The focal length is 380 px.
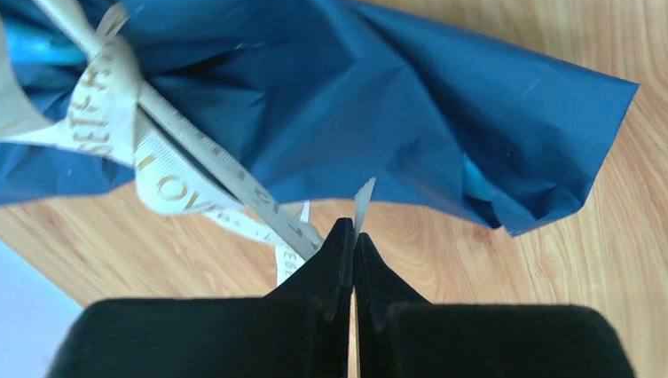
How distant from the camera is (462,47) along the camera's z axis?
0.124 metres

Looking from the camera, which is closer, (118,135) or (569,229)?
(118,135)

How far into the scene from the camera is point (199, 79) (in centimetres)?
17.6

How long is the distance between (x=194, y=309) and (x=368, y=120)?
119 millimetres

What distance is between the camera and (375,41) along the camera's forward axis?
0.119 m

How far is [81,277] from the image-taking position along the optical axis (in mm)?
501

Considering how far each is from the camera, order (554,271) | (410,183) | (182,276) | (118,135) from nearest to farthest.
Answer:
(118,135)
(410,183)
(554,271)
(182,276)

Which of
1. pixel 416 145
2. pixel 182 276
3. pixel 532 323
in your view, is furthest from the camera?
pixel 182 276

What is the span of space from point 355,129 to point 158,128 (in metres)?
0.069

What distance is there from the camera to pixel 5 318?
519mm

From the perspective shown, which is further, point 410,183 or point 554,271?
point 554,271

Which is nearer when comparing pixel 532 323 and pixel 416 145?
pixel 532 323

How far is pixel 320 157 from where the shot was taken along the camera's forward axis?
0.161m

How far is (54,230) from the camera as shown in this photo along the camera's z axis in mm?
434

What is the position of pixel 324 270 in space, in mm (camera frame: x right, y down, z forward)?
(-2, 21, 100)

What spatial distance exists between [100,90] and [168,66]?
35 mm

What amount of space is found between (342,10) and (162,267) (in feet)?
1.197

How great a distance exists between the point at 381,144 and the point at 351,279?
0.078 m

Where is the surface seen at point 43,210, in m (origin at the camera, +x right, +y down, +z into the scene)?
(-0.303, 0.023, 0.414)

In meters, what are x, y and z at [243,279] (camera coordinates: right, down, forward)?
(-0.084, 0.084, 0.361)

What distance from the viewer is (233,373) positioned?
0.103 feet

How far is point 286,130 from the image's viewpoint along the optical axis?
0.483 feet

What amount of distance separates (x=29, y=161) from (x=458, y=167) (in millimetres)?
205
